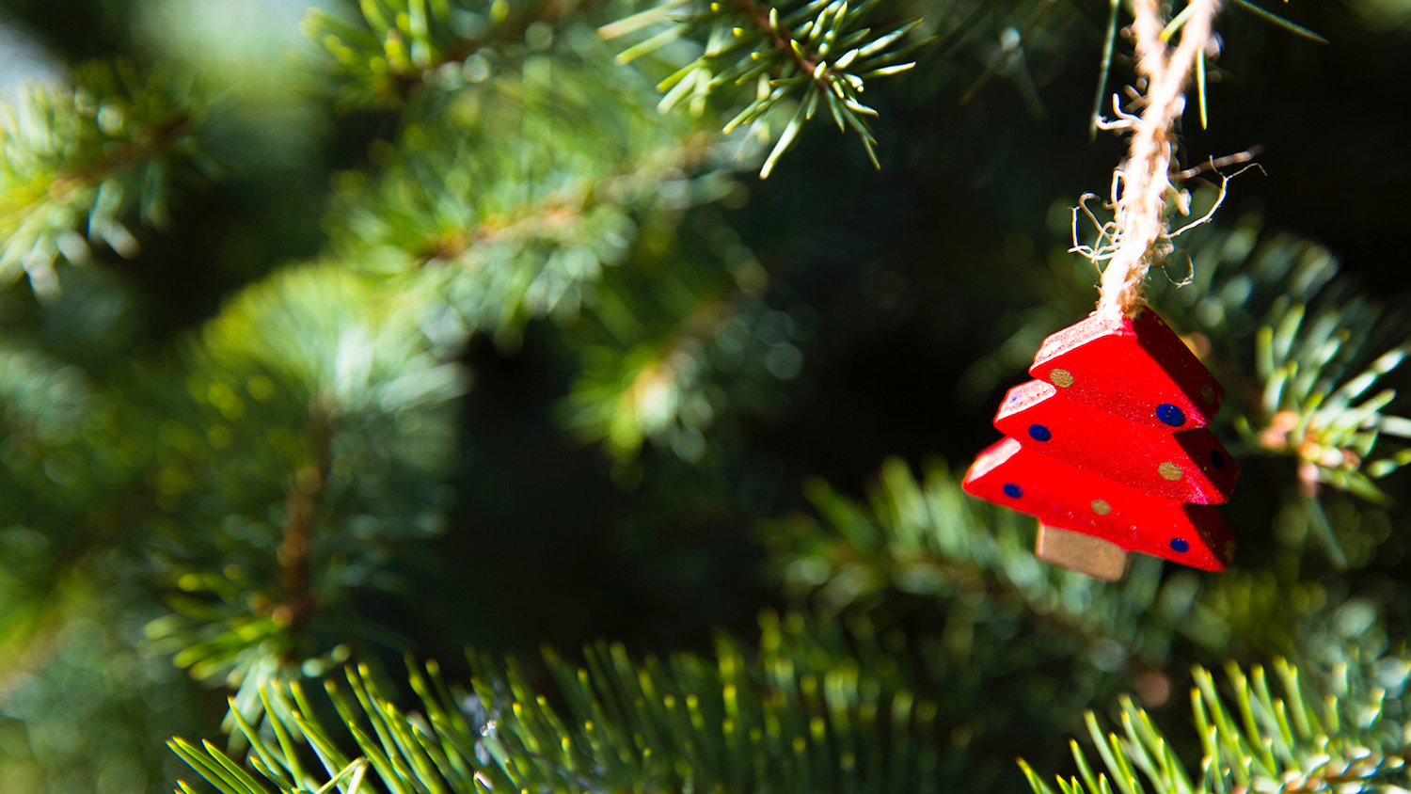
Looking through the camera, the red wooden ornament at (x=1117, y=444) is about 14.9 centimeters away.
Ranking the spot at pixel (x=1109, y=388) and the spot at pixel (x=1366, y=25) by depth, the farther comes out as the spot at pixel (x=1366, y=25).
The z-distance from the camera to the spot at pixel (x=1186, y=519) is 15.2 centimeters.
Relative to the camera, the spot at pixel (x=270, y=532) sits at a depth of 20.7 centimeters.
